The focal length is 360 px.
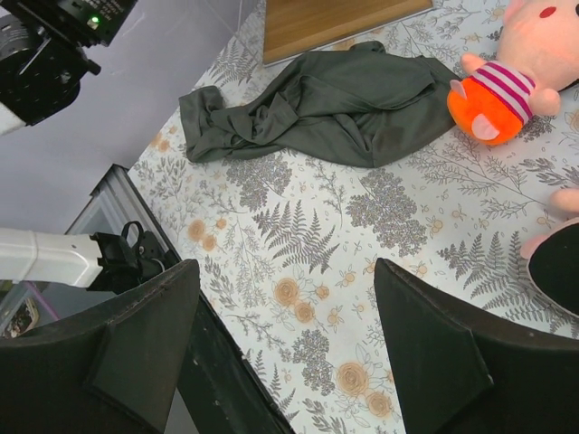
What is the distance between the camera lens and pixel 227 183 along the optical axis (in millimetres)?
627

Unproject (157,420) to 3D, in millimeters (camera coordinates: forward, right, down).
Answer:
(103, -39, 59)

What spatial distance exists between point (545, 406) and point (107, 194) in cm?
86.6

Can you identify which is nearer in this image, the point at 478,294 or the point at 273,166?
the point at 478,294

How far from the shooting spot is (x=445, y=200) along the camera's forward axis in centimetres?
44.6

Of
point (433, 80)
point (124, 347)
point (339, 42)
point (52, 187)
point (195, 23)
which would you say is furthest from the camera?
point (52, 187)

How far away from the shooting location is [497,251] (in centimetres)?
40.6

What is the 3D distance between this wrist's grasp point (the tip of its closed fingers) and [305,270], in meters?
0.37

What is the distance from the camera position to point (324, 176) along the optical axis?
21.17 inches

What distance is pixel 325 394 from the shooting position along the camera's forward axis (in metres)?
0.46

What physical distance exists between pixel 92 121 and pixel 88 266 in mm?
348

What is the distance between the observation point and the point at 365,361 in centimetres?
44.5

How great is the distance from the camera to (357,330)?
1.505 ft

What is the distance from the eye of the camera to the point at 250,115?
60.1 centimetres

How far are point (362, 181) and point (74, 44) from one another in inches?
14.38

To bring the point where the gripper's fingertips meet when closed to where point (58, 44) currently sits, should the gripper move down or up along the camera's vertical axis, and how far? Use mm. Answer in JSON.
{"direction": "up", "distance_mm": 163}

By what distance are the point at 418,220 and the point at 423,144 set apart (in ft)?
0.34

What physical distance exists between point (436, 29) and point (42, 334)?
0.59 meters

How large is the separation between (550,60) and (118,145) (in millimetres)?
759

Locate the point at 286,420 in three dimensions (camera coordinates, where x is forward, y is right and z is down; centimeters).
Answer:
(47.5, -0.5, 26.9)

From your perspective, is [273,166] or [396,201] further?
[273,166]

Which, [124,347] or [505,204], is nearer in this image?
[124,347]

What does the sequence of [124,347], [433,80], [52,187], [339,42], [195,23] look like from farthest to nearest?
[52,187], [195,23], [339,42], [433,80], [124,347]

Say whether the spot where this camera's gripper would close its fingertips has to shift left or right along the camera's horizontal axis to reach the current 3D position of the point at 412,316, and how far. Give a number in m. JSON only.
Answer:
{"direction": "right", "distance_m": 0.037}

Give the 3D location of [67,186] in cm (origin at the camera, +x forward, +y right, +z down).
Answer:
(76.0, -48.0, -7.4)

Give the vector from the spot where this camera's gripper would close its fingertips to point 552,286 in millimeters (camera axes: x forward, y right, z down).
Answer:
(170, 240, 40)

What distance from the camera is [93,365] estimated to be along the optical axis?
7.0 centimetres
